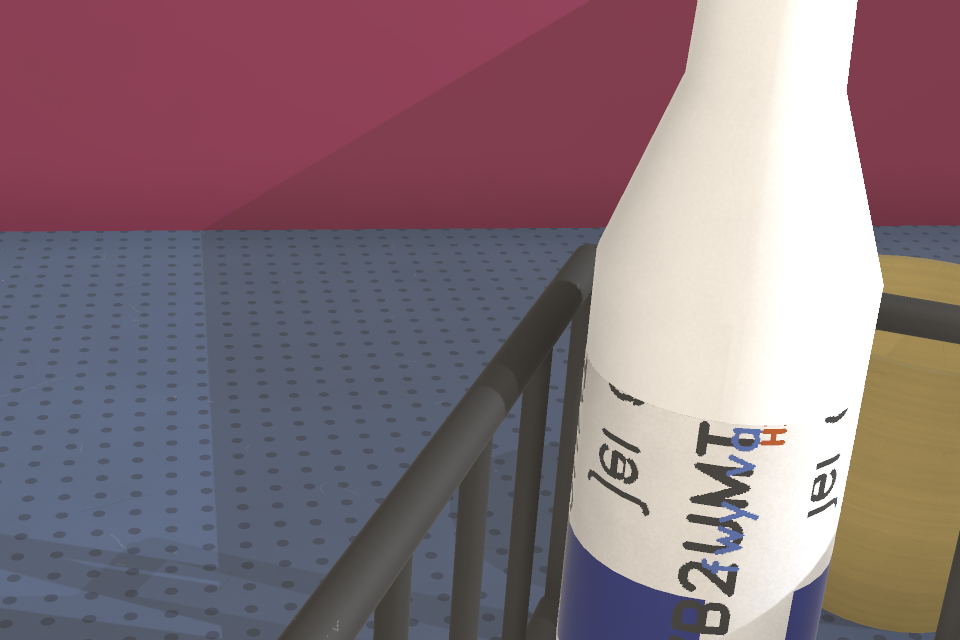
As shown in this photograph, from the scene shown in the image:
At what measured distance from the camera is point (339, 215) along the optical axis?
0.70 m

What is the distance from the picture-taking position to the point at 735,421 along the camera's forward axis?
27.9cm

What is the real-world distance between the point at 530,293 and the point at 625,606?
344 mm

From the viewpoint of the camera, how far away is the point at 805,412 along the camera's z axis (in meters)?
0.28

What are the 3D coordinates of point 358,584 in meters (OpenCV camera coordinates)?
(-0.019, 0.041, 0.216)

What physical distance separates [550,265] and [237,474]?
24.3 centimetres

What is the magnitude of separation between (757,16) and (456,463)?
100mm

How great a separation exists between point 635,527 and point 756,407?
0.04 metres

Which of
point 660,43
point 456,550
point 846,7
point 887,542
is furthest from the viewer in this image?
point 660,43

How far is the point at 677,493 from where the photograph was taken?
288 millimetres

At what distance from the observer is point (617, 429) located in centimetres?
29.3

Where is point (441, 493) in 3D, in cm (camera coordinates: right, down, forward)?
(-0.7, 3.0, 24.6)

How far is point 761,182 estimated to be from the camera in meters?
0.27

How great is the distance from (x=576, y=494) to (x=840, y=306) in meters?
0.07

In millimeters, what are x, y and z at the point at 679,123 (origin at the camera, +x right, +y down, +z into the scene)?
(39, -39, 278)

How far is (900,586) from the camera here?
40.6cm

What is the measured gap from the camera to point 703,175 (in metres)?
0.27

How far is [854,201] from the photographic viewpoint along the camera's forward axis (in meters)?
0.28

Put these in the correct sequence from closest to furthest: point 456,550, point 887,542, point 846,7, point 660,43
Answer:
point 846,7
point 456,550
point 887,542
point 660,43

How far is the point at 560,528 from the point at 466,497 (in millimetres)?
111

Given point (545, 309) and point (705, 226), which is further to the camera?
point (545, 309)

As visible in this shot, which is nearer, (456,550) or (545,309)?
(456,550)

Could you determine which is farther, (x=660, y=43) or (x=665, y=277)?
(x=660, y=43)
